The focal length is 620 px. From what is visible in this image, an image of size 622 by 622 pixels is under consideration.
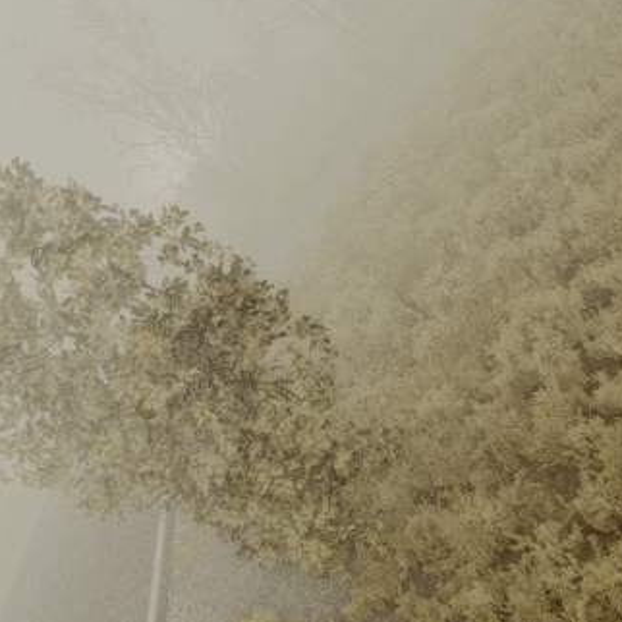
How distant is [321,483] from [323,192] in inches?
498

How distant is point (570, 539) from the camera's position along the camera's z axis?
5.16 m

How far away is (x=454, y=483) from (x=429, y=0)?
17.9 metres

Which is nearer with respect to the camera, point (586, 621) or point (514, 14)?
point (586, 621)

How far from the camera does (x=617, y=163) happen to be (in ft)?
26.1

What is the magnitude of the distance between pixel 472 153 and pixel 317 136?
36.0 feet

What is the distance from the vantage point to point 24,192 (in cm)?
669

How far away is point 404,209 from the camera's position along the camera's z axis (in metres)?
11.9

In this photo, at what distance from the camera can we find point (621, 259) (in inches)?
262

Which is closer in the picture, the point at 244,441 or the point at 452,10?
the point at 244,441

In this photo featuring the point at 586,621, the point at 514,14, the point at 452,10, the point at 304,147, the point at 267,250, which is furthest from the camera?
the point at 304,147

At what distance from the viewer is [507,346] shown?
6977mm

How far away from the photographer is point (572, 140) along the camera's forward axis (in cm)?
883

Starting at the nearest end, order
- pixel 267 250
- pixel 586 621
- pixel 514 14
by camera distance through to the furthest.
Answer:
pixel 586 621
pixel 514 14
pixel 267 250

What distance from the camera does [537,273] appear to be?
299 inches

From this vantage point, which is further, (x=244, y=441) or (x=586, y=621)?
(x=244, y=441)

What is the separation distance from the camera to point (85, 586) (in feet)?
34.8

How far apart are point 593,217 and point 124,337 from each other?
5.36 m

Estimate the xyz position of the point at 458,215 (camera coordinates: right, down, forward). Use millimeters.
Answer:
(2028, -1268, 9719)

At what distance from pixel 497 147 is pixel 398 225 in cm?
200

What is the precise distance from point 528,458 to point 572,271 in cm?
250

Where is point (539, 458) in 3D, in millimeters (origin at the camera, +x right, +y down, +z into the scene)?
(1943, 1320, 5588)

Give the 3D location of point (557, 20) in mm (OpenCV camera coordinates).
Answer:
(3958, -4687, 12202)
